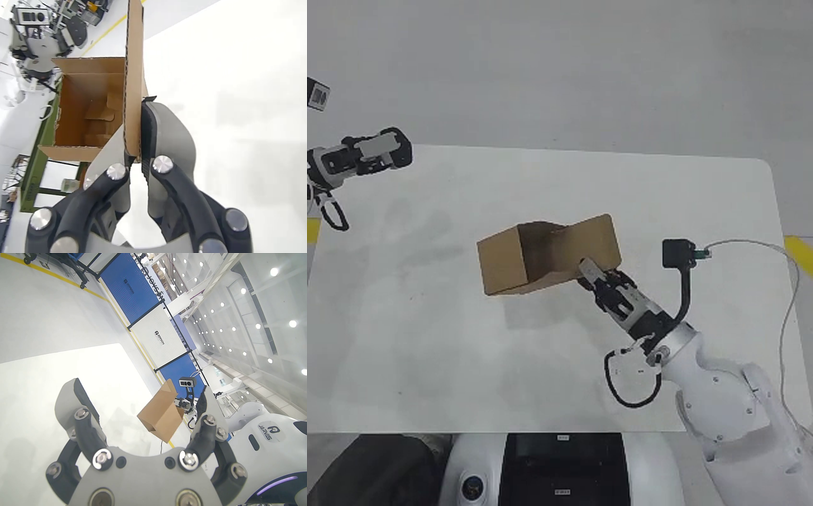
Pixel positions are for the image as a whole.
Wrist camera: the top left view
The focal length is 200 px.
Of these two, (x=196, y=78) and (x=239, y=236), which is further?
(x=196, y=78)

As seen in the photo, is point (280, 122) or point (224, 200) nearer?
point (280, 122)

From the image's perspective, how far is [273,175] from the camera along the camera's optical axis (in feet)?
0.907

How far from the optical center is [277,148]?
28.0 centimetres

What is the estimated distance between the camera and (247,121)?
0.327 metres

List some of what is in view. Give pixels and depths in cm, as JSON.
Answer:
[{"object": "carton", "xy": [89, 112], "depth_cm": 21.3}]

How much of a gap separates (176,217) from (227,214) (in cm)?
1.9

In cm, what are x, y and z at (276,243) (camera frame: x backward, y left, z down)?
(-25.3, -15.8, 15.0)

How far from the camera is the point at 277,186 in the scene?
0.882 ft

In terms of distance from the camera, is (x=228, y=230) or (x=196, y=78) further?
(x=196, y=78)

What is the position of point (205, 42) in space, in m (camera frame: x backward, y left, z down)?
(-0.451, -0.120, -0.199)

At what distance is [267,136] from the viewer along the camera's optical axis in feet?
0.973

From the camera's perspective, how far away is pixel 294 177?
0.254 meters

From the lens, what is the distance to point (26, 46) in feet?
1.082

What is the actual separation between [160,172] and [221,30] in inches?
17.24

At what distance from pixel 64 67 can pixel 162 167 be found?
0.518 ft

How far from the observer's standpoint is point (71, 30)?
14.47 inches

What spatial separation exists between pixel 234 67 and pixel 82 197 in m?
0.376
